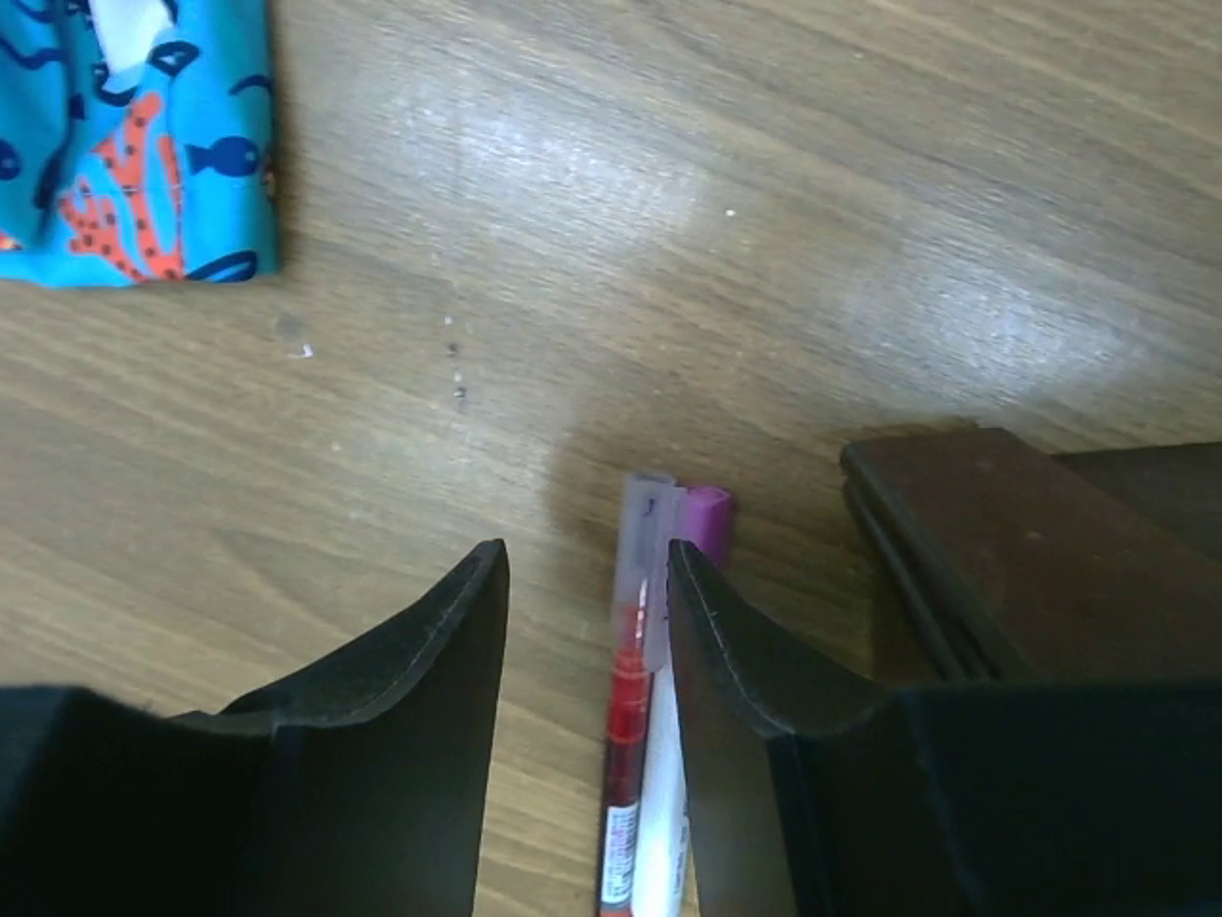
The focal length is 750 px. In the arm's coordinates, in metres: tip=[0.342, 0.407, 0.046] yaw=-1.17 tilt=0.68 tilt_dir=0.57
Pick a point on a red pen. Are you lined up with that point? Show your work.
Red pen: pixel (652, 495)
Going straight down, the gripper lands at: (604, 524)
Error right in the picture ≈ 0.011 m
Error up in the picture ≈ 0.007 m
Picture right, in the arm's axes = (cos(yaw), sin(yaw)) = (cos(-1.17), sin(-1.17)) = (0.390, -0.921)
Picture up, in the arm's axes = (-sin(yaw), cos(yaw)) = (0.921, 0.390)
Move = error right × picture right + error up × picture up = 0.011 × (0.390, -0.921) + 0.007 × (0.921, 0.390) = (0.011, -0.007) m
New position = tip + move = (0.342, 0.407) + (0.011, -0.007) = (0.353, 0.400) m
Length of the move = √(0.011² + (-0.007)²) = 0.013 m
Lined up (within 0.02 m)? 0.013 < 0.02, so yes
